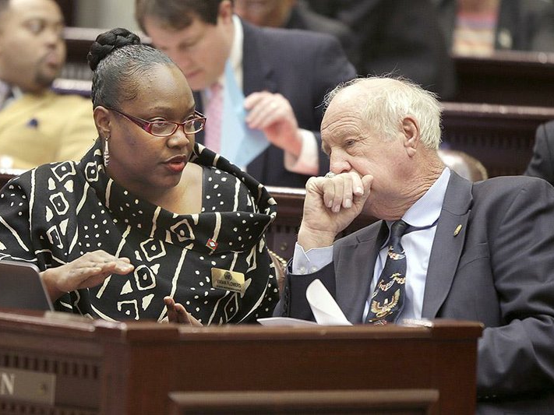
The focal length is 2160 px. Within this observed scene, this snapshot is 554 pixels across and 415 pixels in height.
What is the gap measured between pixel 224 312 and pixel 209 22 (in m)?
3.04

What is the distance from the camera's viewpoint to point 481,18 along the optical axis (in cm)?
1562

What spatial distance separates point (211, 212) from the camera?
4.89 m

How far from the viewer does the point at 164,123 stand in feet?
15.5

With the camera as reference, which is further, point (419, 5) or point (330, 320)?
point (419, 5)

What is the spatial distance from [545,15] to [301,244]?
36.6ft

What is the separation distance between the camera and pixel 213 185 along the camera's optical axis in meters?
5.08

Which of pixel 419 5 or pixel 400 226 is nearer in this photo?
pixel 400 226

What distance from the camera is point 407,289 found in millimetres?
4849

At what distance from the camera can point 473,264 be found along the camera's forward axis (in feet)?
15.4

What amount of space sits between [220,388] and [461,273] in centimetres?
129

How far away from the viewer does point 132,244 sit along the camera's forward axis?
4.78 m

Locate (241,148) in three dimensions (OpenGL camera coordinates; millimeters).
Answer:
(-129, 213, -7746)

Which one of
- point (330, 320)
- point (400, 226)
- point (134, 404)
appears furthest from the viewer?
point (400, 226)

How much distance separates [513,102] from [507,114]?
367 cm

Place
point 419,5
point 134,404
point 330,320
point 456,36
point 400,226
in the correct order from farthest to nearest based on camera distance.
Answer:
point 456,36 → point 419,5 → point 400,226 → point 330,320 → point 134,404

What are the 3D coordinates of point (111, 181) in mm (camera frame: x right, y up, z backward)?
(-372, 59, -4834)

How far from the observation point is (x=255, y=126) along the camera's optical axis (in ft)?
23.1

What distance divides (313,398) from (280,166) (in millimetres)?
4266

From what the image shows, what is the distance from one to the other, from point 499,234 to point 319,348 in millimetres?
1217

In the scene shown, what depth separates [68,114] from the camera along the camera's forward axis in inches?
345

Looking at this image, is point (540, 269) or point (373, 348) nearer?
point (373, 348)

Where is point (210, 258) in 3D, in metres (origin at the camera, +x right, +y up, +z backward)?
(-0.15, -0.12, -4.86)
